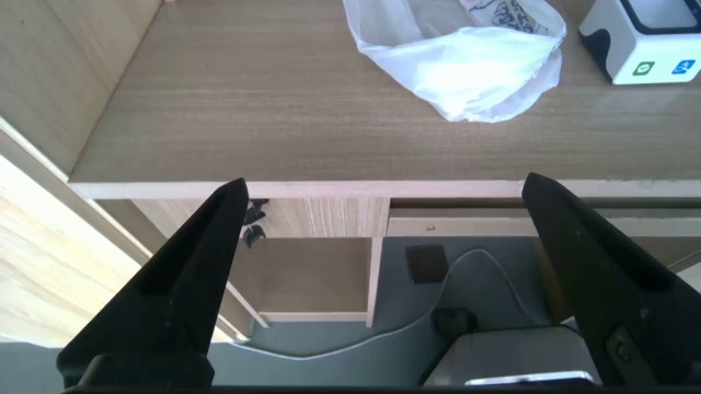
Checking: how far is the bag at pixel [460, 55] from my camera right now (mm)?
around 345 mm
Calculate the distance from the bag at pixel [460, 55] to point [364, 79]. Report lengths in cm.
around 12.7 cm
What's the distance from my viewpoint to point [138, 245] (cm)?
around 47.1 cm
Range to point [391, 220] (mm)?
around 461 mm
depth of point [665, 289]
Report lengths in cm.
around 7.7 cm
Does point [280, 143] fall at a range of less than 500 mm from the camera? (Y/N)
Y
